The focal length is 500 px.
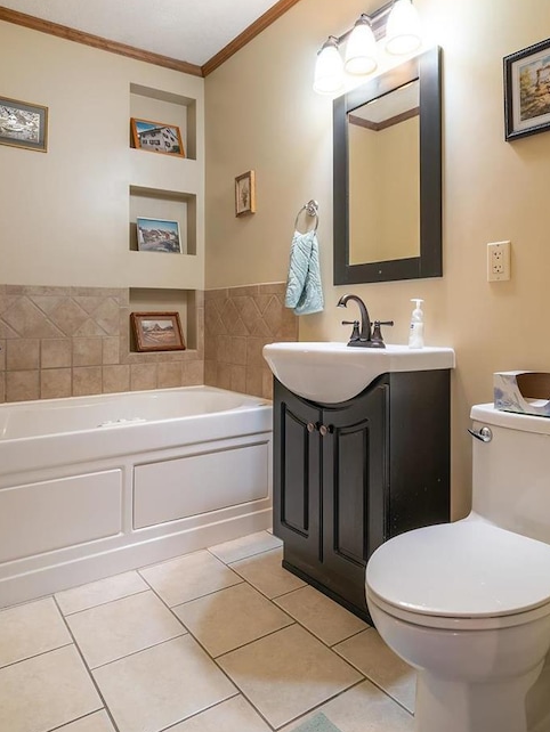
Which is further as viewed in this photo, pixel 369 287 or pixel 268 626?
pixel 369 287

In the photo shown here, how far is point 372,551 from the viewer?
5.48ft

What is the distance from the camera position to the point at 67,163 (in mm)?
2744

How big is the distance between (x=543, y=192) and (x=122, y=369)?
7.47 ft

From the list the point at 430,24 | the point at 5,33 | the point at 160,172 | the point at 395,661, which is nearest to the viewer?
the point at 395,661

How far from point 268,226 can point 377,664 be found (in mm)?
2054

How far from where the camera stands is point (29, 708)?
1.30 m

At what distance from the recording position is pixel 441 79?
1.82 m

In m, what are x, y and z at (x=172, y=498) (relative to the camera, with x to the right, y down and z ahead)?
(-0.45, 0.58, 2.16)

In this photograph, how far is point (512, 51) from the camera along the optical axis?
1.61 meters

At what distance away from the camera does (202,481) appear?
7.37ft

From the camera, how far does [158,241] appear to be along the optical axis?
3141 millimetres

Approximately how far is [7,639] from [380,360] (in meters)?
1.50

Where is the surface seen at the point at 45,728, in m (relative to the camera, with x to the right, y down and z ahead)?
(-0.59, 0.92, 1.24)

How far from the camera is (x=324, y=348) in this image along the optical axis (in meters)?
1.79

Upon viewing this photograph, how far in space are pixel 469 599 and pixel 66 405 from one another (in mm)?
2251

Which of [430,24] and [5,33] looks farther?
[5,33]

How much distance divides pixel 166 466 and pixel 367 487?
0.91m

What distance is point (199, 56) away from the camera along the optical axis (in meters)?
3.04

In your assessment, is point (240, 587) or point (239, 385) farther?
point (239, 385)

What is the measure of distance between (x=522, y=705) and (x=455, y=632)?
31cm

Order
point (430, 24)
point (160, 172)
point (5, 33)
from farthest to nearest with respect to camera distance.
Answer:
point (160, 172), point (5, 33), point (430, 24)

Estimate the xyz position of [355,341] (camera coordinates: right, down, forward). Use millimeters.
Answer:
(298, -90, 1900)
